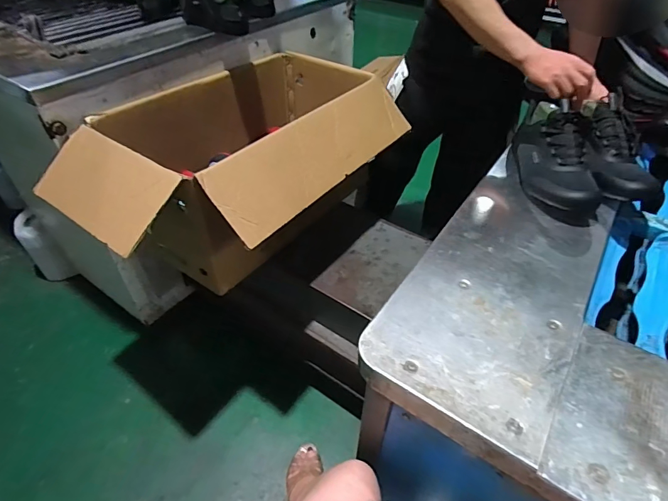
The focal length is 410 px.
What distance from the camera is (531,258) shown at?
0.654 metres

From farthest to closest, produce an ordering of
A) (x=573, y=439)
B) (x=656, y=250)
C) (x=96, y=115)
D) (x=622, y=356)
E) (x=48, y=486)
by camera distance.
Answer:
1. (x=48, y=486)
2. (x=96, y=115)
3. (x=656, y=250)
4. (x=622, y=356)
5. (x=573, y=439)

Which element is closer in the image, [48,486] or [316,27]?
[48,486]

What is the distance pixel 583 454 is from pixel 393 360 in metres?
0.222

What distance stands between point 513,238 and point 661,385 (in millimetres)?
283

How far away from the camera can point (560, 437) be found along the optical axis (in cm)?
44.8

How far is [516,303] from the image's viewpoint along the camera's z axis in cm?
58.5

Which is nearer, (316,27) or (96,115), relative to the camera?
(96,115)

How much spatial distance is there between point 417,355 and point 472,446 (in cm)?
11.8

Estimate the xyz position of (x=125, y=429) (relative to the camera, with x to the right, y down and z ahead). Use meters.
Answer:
(-0.587, 0.503, 1.145)

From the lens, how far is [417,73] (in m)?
1.245

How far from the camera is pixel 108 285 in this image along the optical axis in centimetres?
141.2

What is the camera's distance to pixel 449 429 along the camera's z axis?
0.473 meters

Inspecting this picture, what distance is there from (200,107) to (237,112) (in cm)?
15.3

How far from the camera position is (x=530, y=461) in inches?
16.76

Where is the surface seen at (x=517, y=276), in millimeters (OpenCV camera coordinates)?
(280, 40, 622)

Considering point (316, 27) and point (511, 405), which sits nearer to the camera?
point (511, 405)

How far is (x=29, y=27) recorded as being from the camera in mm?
1063

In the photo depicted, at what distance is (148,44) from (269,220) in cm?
73.0

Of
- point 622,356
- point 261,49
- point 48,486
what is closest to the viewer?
point 622,356

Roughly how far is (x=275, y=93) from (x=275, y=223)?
2.287ft

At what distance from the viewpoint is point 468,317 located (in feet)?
1.850

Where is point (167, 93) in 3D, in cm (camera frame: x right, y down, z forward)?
(-41.4, -39.1, 101.5)
